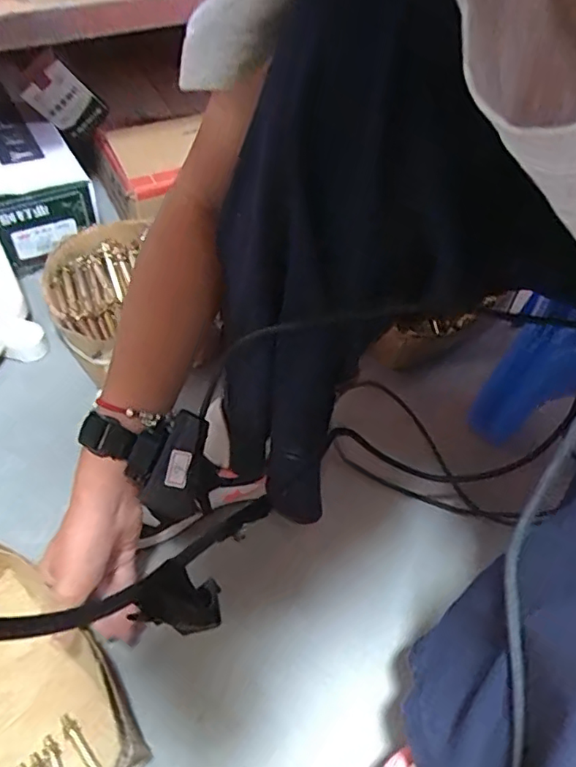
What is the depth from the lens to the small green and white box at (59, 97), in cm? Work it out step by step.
Edges: (38, 68), (98, 125)
Physical span across the view ≈ 11.4 cm
Span in the image = sqrt((98 - 38)^2 + (125 - 68)^2) = 83 px
Focal length ≈ 560 px
Distance from the camera = focal length * physical span / span in the image = 560 * 11.4 / 83 = 76.9 cm
